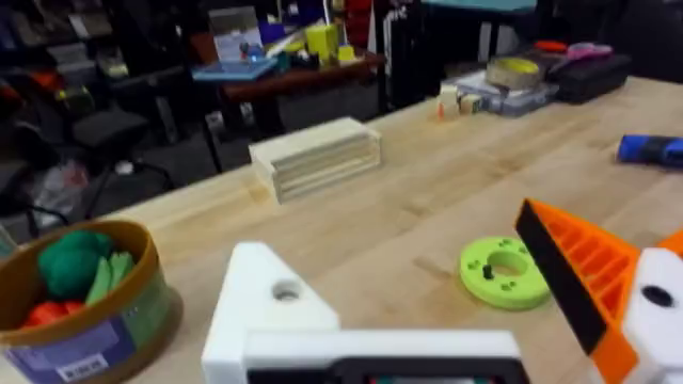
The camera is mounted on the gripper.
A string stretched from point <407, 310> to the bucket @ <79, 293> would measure 0.300 m.
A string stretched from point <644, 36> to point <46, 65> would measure 3.805 m.
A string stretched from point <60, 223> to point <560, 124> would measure 2.509 m.
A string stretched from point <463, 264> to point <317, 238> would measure 0.179 m.
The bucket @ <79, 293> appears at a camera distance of 0.346 m.
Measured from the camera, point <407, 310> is 0.376 m away.
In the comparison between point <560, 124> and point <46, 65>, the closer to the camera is point <560, 124>.
